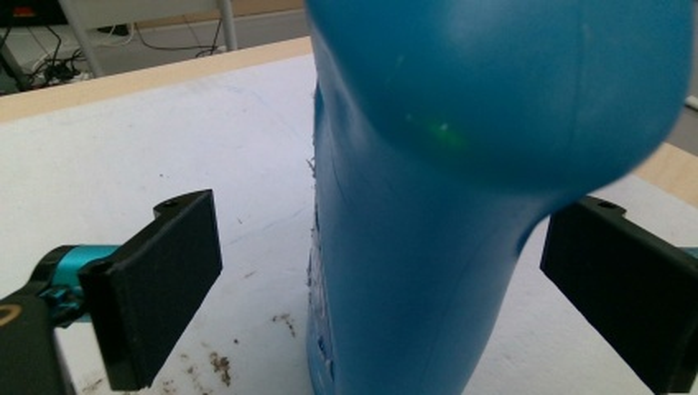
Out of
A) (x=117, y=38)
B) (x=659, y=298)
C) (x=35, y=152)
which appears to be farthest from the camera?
(x=117, y=38)

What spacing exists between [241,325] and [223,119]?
18.4cm

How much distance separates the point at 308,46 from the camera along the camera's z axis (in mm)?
441

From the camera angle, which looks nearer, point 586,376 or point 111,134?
point 586,376

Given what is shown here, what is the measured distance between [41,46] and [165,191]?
79.81 inches

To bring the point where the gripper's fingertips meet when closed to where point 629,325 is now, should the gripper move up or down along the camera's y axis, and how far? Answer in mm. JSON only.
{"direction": "down", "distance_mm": 18}

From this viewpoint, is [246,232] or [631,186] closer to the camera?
[246,232]

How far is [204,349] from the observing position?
15.8 cm

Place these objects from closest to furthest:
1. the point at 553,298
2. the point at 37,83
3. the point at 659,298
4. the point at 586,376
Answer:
1. the point at 659,298
2. the point at 586,376
3. the point at 553,298
4. the point at 37,83

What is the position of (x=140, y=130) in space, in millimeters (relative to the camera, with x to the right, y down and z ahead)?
(-161, -52, 274)

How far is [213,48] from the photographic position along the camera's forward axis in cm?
180.6

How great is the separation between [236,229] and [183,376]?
8.3cm

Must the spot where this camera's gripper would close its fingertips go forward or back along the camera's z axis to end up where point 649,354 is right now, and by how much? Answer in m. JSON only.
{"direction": "back", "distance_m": 0.046}

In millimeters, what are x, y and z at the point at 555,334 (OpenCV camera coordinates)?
(101, 68, 174)

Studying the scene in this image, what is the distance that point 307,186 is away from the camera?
0.240m

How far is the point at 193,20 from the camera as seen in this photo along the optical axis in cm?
193.5

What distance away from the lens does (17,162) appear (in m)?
0.240

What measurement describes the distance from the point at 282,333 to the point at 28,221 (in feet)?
0.542

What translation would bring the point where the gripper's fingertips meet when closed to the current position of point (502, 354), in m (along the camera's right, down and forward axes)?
(0.062, 0.066, 0.052)

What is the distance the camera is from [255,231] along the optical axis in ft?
0.689

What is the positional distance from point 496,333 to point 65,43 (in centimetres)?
218.7

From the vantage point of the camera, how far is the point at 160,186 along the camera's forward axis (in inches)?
9.11

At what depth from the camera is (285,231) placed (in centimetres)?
21.2

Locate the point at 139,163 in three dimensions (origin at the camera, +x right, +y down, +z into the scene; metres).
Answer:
(-0.146, -0.023, 0.247)

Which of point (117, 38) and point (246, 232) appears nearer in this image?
point (246, 232)

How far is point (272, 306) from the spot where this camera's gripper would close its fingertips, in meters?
0.091

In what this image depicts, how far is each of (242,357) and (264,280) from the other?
40 mm
